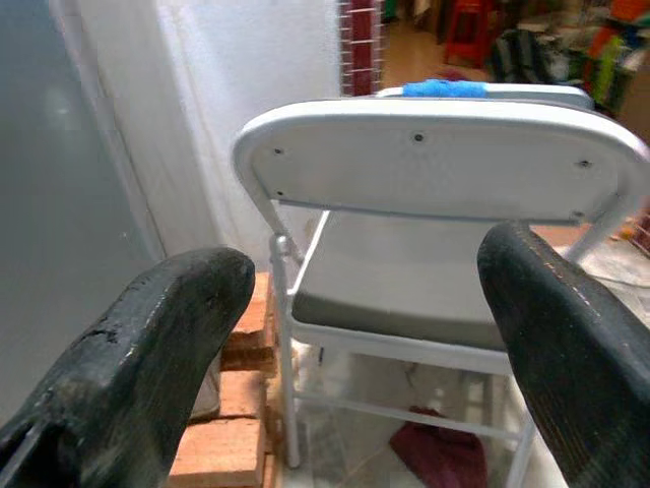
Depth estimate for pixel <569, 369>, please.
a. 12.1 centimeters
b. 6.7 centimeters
b. 6.7 centimeters
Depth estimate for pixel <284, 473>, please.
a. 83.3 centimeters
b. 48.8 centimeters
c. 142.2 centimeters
a. 83.3 centimeters
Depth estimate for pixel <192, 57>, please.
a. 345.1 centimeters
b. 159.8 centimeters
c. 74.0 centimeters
c. 74.0 centimeters
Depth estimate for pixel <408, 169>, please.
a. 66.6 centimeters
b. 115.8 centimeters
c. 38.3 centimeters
c. 38.3 centimeters
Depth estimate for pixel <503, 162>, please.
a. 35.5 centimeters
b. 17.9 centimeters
a. 35.5 centimeters
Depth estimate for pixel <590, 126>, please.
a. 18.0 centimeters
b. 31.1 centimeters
b. 31.1 centimeters
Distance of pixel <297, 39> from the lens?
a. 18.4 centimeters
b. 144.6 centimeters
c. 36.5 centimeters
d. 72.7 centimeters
d. 72.7 centimeters
